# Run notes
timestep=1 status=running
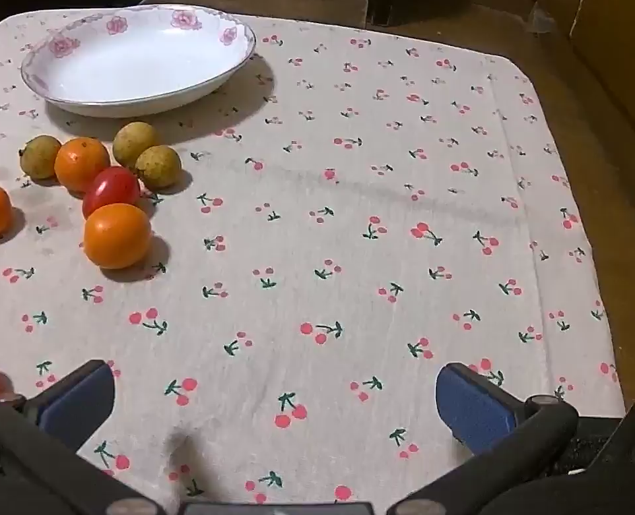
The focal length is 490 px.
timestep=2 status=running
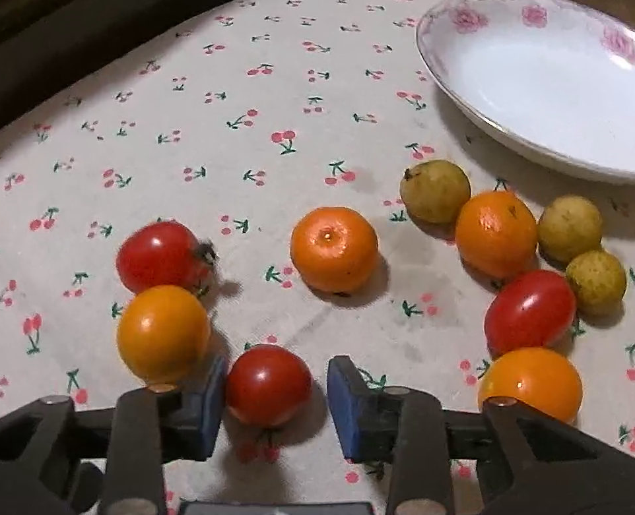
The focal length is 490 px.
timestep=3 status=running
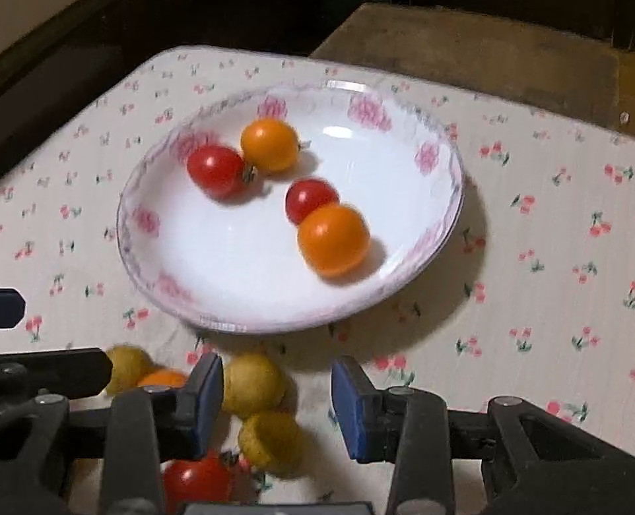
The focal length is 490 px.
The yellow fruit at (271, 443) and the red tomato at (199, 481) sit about 3.2 centimeters from each other.
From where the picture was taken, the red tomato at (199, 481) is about 16.9 centimeters away.
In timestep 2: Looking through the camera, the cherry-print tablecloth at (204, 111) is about 26.9 centimeters away.
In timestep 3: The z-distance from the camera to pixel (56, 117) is 40.6 centimeters.
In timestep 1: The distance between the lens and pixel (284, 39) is 42.5 centimeters.
